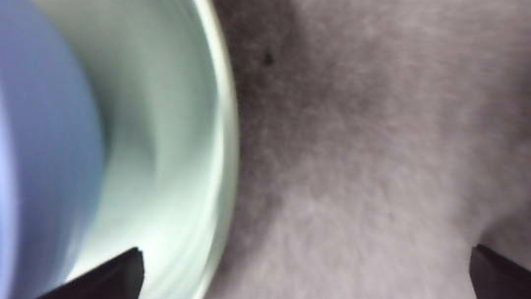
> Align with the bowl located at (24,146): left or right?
Left.
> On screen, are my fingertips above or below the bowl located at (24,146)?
Below.
